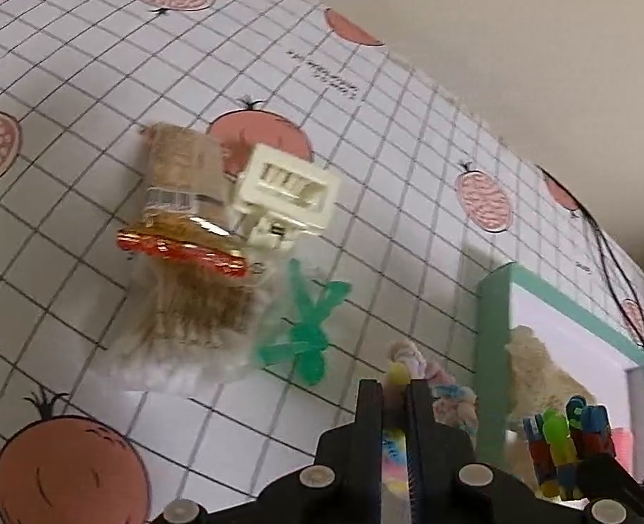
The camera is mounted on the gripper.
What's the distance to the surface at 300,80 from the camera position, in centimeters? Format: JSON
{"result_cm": 31.1}
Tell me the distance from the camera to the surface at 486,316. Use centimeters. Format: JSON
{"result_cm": 27.3}
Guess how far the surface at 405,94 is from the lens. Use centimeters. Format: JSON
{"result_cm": 36.8}
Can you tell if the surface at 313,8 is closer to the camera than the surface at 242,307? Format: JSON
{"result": false}
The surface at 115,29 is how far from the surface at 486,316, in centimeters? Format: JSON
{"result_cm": 33.1}
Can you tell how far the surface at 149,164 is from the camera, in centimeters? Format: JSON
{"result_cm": 18.9}
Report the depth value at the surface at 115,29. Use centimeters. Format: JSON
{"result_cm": 25.3}
